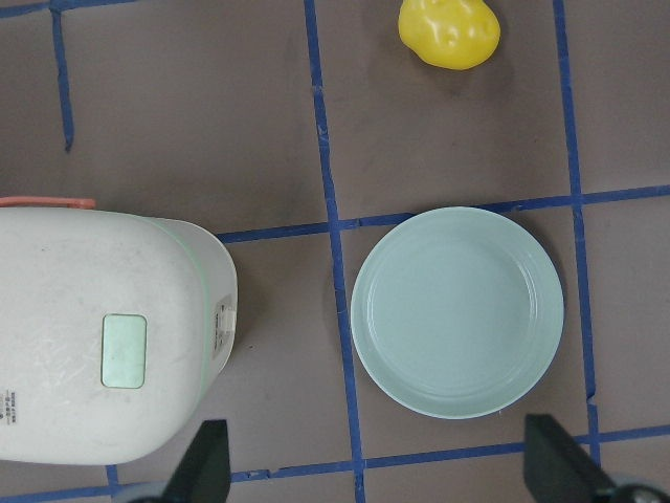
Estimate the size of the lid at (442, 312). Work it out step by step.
Actual span: about 20.5 cm
Edge pixels: (352, 312), (562, 312)
Apparent span = 562 - 352 = 210 px
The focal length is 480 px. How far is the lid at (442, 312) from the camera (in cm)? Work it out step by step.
Depth = focal length * actual span / apparent span = 480 * 20.5 / 210 = 46.9 cm
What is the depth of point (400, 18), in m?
0.444
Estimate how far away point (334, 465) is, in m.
0.491
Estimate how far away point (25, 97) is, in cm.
47.2
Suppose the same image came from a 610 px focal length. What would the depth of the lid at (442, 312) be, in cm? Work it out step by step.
Depth = focal length * actual span / apparent span = 610 * 20.5 / 210 = 59.5 cm
